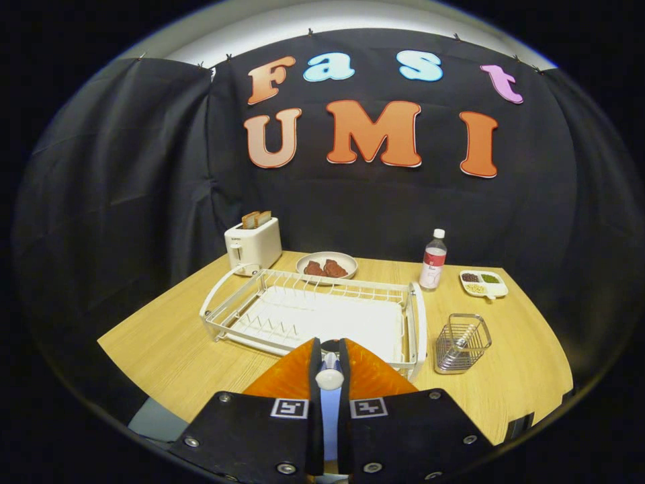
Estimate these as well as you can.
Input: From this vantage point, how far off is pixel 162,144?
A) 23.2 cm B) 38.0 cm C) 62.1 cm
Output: C)
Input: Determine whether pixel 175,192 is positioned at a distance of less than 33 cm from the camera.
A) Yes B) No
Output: B)
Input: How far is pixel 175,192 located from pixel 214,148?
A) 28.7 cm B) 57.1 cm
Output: A)
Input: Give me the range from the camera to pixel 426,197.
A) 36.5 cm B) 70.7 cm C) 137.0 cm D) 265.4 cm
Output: B)
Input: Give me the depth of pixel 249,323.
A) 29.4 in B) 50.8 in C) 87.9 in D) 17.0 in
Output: D)
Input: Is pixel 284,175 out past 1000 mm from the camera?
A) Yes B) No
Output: B)
